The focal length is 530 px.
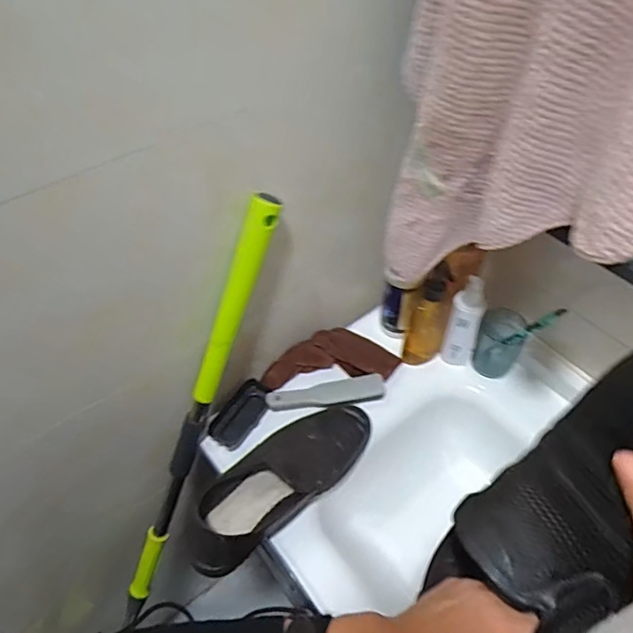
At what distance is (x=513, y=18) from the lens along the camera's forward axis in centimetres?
44.0

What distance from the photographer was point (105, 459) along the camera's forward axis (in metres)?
0.819

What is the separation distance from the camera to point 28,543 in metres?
0.785

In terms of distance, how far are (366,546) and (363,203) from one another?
1.716 ft

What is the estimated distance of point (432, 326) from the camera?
2.614ft

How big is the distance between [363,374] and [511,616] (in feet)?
1.634

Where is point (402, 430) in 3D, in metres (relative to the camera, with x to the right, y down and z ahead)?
(0.134, 0.178, 0.824)

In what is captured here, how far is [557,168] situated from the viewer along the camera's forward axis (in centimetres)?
48.6

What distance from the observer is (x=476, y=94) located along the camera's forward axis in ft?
1.580

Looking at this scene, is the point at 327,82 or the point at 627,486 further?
the point at 327,82

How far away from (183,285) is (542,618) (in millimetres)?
566

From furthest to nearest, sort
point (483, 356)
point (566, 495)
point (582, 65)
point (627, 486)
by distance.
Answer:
point (483, 356) > point (582, 65) > point (566, 495) > point (627, 486)

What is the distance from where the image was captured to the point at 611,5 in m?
0.383

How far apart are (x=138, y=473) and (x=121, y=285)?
0.396m

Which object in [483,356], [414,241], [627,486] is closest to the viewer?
[627,486]

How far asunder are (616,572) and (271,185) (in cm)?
60.3

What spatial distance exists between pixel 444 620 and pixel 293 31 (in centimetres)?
64.1

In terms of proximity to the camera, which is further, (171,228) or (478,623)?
(171,228)

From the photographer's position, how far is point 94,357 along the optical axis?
69.0 cm

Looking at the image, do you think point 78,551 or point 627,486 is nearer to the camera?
point 627,486

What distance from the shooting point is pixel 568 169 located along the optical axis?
486 mm

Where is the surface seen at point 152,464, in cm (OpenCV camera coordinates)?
(-28.0, 25.3, 90.2)

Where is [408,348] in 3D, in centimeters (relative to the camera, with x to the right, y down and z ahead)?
(14.7, 5.2, 84.2)
